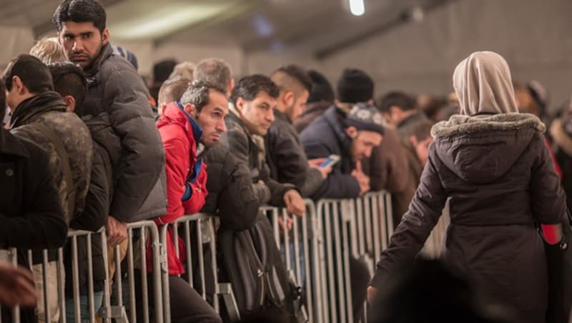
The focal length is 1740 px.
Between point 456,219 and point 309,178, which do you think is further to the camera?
point 309,178

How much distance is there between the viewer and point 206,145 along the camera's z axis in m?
9.32

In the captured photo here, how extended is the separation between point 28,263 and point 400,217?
6146 millimetres

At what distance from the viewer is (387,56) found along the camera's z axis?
28.0 meters

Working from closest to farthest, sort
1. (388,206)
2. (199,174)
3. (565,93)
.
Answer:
(199,174)
(388,206)
(565,93)

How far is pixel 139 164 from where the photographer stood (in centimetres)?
813

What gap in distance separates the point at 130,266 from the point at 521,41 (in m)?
19.5

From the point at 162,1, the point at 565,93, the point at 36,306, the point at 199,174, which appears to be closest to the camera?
the point at 36,306

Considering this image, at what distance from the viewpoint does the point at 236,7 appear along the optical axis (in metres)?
19.9

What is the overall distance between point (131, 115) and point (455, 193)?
1631 millimetres

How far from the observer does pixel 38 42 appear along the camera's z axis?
8.99 meters

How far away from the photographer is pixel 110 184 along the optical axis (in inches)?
318

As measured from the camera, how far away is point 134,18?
17.9 meters

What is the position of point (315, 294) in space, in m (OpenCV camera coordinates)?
(0.19, 0.86, 11.19)

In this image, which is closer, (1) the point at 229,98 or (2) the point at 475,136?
(2) the point at 475,136

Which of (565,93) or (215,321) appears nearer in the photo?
(215,321)

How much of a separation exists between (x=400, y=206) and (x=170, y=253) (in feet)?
15.0

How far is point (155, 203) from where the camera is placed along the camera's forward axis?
8.50m

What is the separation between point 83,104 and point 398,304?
4.56m

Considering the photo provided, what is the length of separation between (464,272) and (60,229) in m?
2.26

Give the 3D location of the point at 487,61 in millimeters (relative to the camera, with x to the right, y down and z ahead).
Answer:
(966, -479, 8376)

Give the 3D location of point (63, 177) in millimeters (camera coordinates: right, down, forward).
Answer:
(-926, 67, 7279)

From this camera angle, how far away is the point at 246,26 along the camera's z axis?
71.0ft
